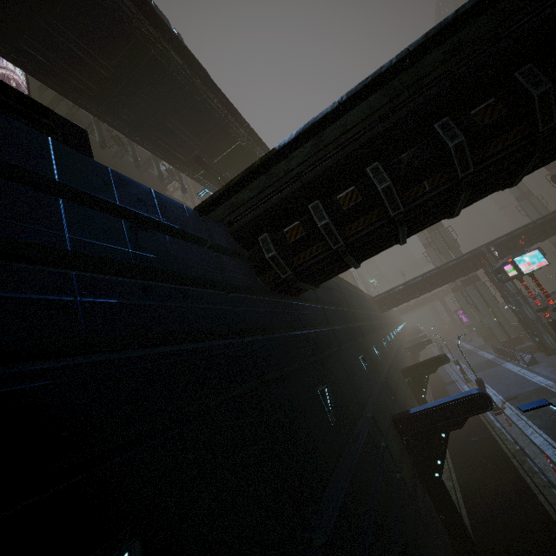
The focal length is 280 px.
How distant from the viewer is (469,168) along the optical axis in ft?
16.8

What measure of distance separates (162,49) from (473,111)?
46.0 ft

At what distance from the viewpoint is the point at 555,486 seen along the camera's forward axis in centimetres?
1141

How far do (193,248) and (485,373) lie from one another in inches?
1439

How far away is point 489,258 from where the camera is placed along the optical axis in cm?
2956

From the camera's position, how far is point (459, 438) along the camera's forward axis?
18.7 meters

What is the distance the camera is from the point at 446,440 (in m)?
10.7

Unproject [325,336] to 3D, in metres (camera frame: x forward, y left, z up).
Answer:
(9.19, -1.56, -1.94)

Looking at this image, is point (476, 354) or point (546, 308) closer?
point (546, 308)

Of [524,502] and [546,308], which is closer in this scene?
[524,502]

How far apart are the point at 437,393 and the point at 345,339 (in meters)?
26.1

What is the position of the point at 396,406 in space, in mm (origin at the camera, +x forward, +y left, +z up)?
(13820, -5895, -6370)

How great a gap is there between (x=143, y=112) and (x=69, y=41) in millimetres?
3870

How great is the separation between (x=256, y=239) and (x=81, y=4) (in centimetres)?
1216

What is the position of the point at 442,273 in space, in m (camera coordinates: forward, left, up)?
(31.02, -18.37, 0.53)

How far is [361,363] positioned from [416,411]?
277 centimetres

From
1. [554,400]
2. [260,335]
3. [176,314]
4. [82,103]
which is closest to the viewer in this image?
[176,314]

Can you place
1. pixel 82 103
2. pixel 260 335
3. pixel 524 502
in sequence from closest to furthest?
1. pixel 260 335
2. pixel 524 502
3. pixel 82 103

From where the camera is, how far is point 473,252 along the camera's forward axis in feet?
103

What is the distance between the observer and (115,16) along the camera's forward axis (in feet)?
36.2

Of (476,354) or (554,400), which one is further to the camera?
(476,354)

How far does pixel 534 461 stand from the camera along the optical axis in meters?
13.4

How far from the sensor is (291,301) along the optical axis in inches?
323
